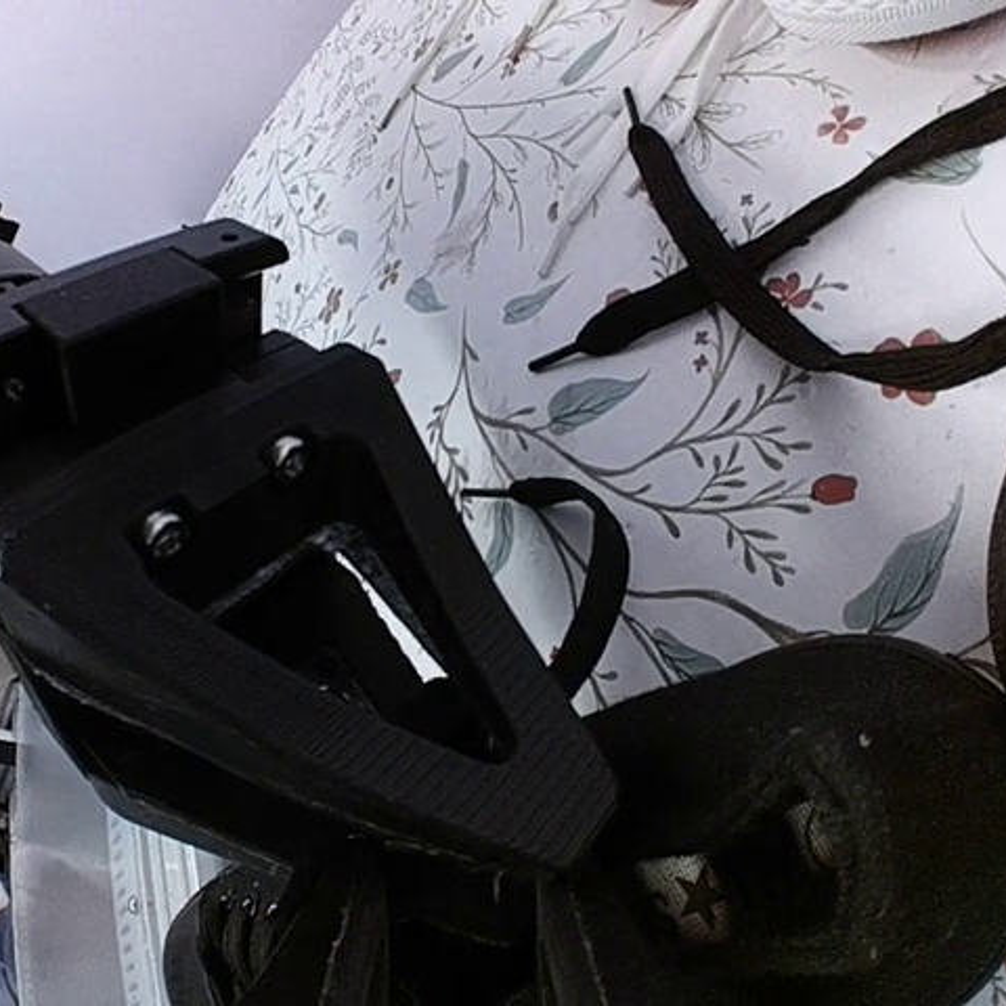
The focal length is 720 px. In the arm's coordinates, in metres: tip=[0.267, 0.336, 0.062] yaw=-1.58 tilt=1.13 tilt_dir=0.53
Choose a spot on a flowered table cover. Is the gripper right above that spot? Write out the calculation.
Flowered table cover: pixel (793, 504)
Spot straight below the gripper: (488, 861)
Error right in the image: about 0.037 m
Error up in the image: about 0.061 m
Image right, in the arm's axes = (cos(yaw), sin(yaw)) = (cos(-1.58), sin(-1.58)) = (-0.009, -1.000)
Image up, in the arm's axes = (-sin(yaw), cos(yaw)) = (1.000, -0.009)
Move = error right * image right + error up * image up = 0.037 * (-0.009, -1.000) + 0.061 * (1.000, -0.009) = (0.061, -0.038) m
Goal = tip + move = (0.267, 0.336) + (0.061, -0.038) = (0.328, 0.298) m
Distance to move = sqrt(0.061^2 + (-0.038)^2) = 0.072 m
Lined up (within 0.02 m)? 0.072 >= 0.02, so no
